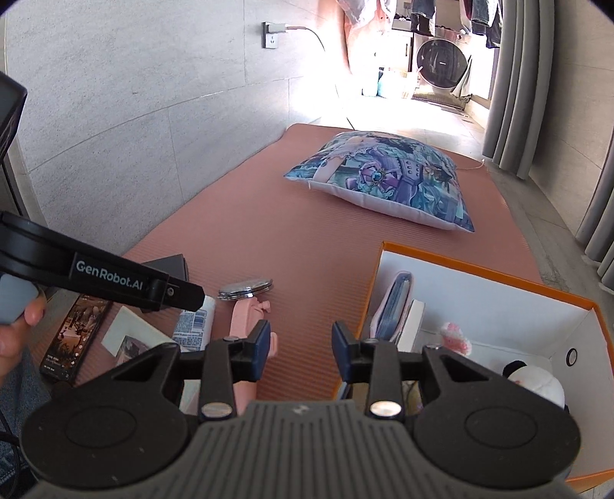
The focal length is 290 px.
As the crow flies, the surface at (112, 158) to the surface at (429, 258) is four hundred eighty millimetres.
The camera is separated from the orange box at pixel (480, 269) by two hundred fifty-two millimetres.
The camera sees the surface at (112, 158) at a depth of three hundred seventy-five millimetres.
Seen from the camera, the surface at (86, 118) lies at a depth of two hundred ninety-six millimetres.
